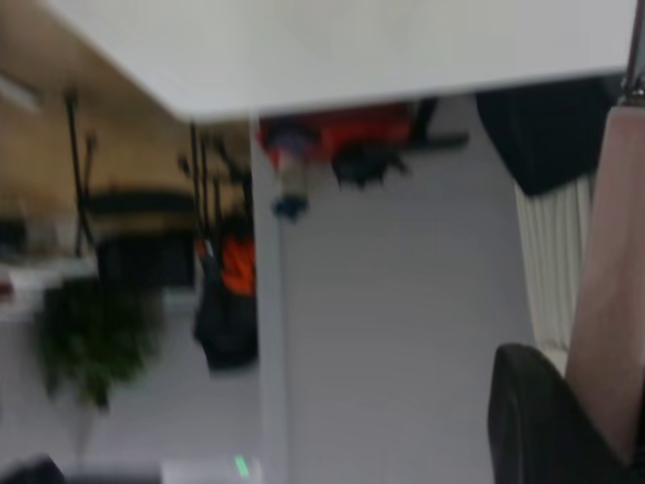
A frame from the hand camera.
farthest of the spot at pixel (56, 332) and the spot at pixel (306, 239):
The spot at pixel (56, 332)
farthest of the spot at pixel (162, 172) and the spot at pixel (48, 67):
The spot at pixel (162, 172)
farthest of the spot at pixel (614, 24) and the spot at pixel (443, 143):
The spot at pixel (443, 143)
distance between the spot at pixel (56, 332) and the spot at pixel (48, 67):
2.93 m
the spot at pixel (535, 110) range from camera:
1.02 m
